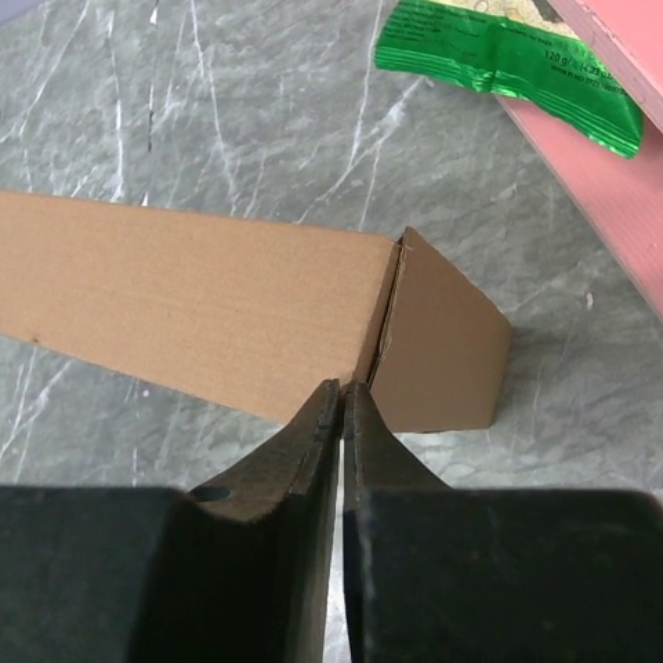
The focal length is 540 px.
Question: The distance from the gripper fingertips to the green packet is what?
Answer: 21.5 centimeters

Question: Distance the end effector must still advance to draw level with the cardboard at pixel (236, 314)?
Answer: 3.0 centimeters

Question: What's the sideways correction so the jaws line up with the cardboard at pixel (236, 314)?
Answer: left 3.4 centimeters

